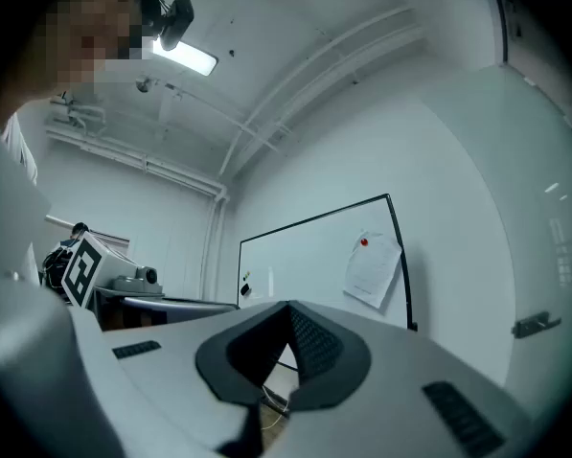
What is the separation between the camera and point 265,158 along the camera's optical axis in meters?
2.248

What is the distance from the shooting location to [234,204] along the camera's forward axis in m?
2.565

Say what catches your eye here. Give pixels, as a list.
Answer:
- bright ceiling strip light (191, 57)

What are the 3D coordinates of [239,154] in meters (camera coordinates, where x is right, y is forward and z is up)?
(-0.775, 2.193, 1.233)

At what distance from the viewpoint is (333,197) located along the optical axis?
119.0cm

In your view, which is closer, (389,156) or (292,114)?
(389,156)

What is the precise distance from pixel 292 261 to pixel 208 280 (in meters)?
1.749

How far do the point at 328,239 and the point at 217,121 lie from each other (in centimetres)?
240.9

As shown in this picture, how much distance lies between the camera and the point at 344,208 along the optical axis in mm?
719

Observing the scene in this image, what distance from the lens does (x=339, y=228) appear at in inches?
27.86

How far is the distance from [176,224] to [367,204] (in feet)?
7.717

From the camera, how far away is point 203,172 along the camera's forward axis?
84.47 inches

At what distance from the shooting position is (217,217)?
2.339 metres

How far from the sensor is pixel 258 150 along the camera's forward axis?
2276 millimetres

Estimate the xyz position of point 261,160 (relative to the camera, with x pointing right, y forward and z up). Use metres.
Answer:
(-0.428, 2.351, 1.184)

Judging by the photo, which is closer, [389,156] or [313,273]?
[313,273]

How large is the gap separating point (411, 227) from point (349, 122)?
121.6 centimetres

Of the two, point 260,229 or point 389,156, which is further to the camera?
point 260,229
